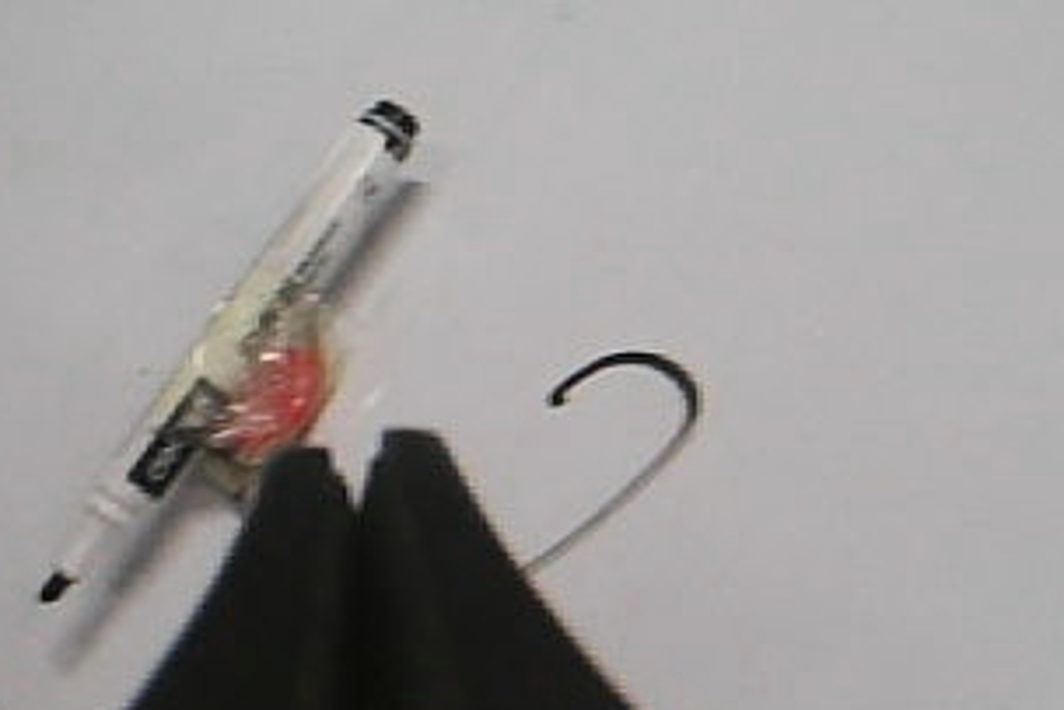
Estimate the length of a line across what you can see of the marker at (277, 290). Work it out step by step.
True size: about 14.2 cm
Endpoints: (47, 604), (407, 114)
Apparent size = sqrt((407 - 47)^2 + (604 - 114)^2) = 608 px
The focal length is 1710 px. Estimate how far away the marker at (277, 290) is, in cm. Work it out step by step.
Distance from the camera = focal length * true size / apparent size = 1710 * 14.2 / 608 = 39.9 cm
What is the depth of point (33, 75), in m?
0.61
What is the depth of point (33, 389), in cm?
47.7
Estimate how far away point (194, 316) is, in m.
0.45
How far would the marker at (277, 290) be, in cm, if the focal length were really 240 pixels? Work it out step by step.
Distance from the camera = focal length * true size / apparent size = 240 * 14.2 / 608 = 5.6 cm
